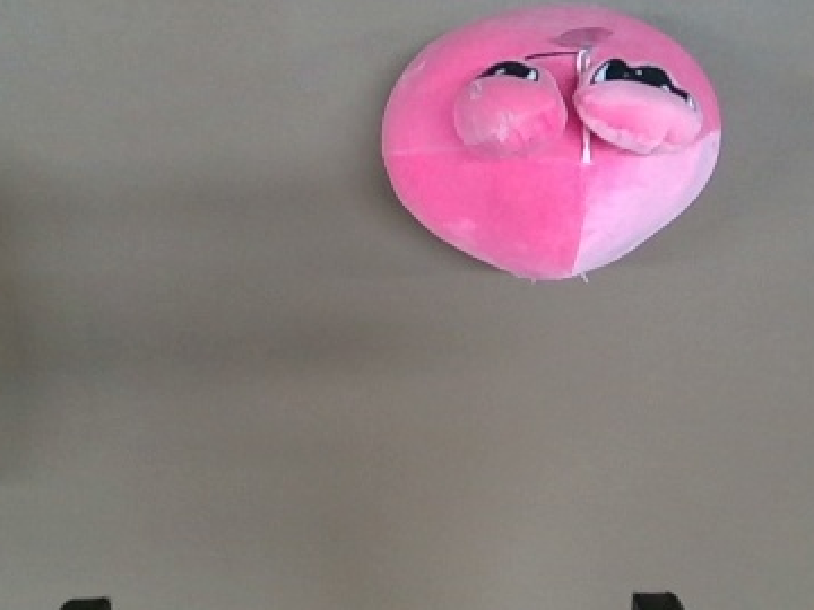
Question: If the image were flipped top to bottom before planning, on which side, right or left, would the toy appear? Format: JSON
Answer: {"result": "right"}

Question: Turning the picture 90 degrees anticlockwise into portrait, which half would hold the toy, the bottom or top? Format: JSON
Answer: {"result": "top"}

